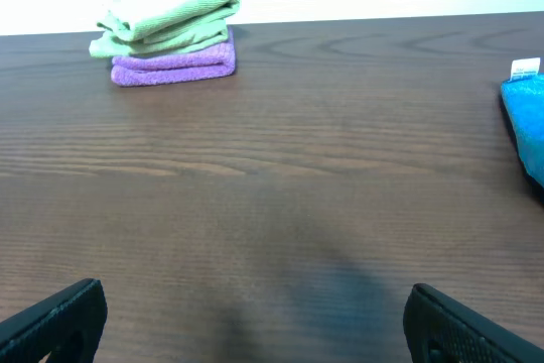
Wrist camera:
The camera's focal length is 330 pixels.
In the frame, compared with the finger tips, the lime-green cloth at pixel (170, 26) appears higher.
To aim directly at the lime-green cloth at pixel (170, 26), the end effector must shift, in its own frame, up.
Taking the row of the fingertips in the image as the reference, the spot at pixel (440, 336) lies below it.
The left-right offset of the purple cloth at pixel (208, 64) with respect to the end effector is 55 millimetres to the left.
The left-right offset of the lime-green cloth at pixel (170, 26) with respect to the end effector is 100 millimetres to the left.
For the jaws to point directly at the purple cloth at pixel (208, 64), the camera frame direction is up.
